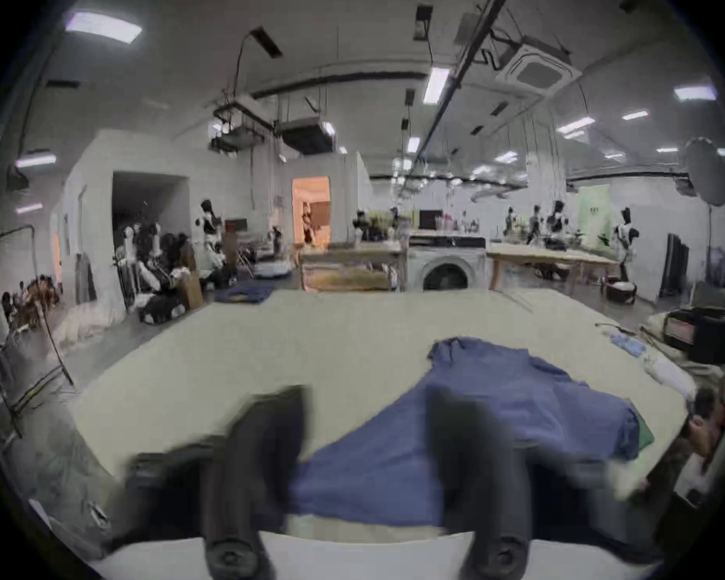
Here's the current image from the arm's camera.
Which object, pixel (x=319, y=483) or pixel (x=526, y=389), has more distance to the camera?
pixel (x=526, y=389)
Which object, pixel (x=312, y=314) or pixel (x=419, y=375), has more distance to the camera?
pixel (x=312, y=314)
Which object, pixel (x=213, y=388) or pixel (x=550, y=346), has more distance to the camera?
pixel (x=550, y=346)
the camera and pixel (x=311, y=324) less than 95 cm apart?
yes
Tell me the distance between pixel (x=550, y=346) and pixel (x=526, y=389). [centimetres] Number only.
27.0
